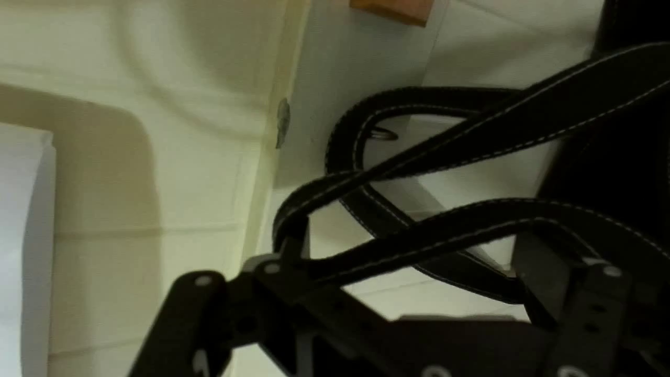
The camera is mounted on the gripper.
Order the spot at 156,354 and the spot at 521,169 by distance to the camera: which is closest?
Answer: It's the spot at 156,354.
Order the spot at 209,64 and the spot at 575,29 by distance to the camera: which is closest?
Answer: It's the spot at 209,64.
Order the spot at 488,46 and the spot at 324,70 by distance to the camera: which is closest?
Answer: It's the spot at 324,70.
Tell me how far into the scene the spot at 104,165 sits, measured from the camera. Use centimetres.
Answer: I'd estimate 19.5 centimetres.
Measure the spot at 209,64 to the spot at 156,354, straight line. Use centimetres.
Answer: My estimate is 15.6 centimetres.
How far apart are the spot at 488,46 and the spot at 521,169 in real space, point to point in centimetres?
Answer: Best guess: 13.2 centimetres.
